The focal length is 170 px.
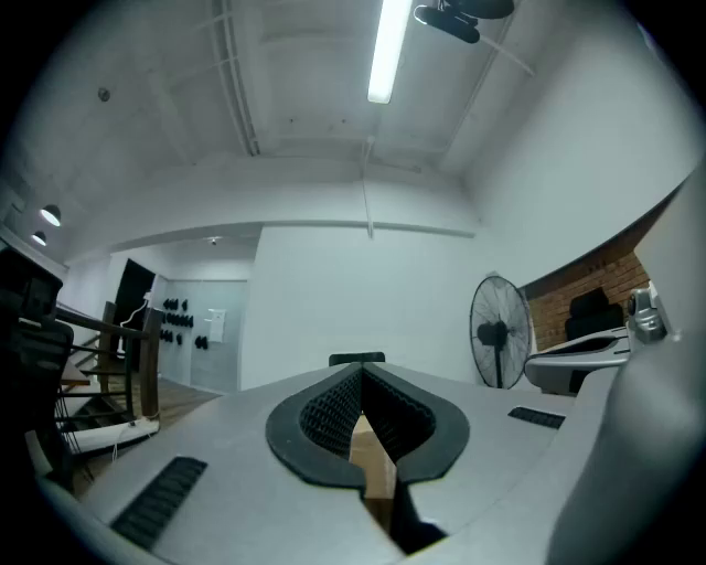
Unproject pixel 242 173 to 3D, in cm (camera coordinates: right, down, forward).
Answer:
(-137.2, -128.9, 157.2)

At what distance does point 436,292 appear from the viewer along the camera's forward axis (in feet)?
4.46

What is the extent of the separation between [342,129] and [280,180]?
3.000ft

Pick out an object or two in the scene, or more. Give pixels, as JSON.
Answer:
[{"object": "oven", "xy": [359, 359]}]

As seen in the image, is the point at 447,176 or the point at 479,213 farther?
the point at 447,176

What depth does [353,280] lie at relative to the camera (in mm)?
1309

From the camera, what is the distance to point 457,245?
1.59 metres

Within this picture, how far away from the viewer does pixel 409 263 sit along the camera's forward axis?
1.43 m

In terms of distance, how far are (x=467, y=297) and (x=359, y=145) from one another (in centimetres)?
216.3

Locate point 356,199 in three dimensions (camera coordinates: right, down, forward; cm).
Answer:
(0.6, -82.3, 158.0)

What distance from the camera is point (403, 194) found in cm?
168.2

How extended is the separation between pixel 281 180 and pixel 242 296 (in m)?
2.38

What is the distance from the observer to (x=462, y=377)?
1114mm

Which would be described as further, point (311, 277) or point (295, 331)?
point (311, 277)

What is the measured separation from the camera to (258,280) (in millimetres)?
1217

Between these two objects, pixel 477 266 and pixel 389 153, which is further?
pixel 389 153

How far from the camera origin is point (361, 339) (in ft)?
3.79

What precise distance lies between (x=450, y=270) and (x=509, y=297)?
0.57 m
